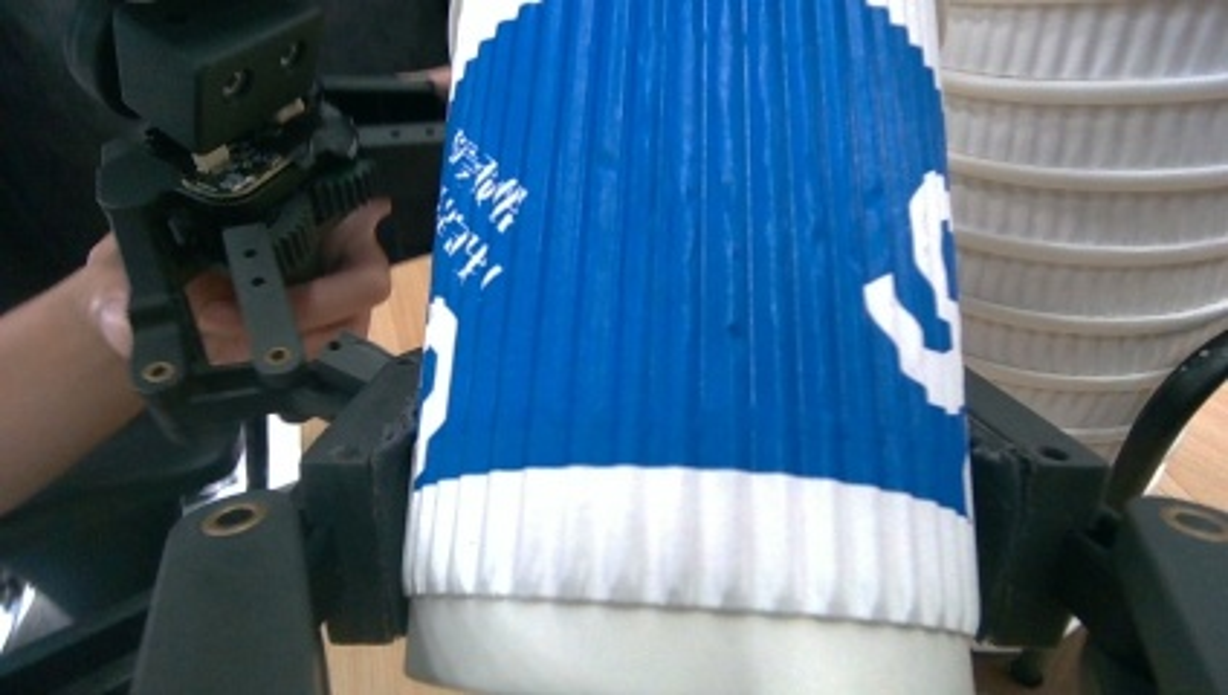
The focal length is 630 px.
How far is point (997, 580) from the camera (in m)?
0.070
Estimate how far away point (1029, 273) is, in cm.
12.1
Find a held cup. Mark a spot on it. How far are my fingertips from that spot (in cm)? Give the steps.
Where the fingertips would meet: at (662, 395), depth ~ 11.2 cm
Held cup: at (682, 334), depth ~ 5.6 cm
Forward = object depth - fingertip depth = 5.6 - 11.2 = -5.6 cm
Right of the fingertips ~ -0.3 cm
Down from the fingertips ~ -1.0 cm
Straight-line distance = sqrt(forward**2 + right**2 + down**2) = sqrt((-5.6)**2 + (-0.3)**2 + (-1.0)**2) = 5.7 cm
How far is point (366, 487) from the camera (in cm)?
6.6
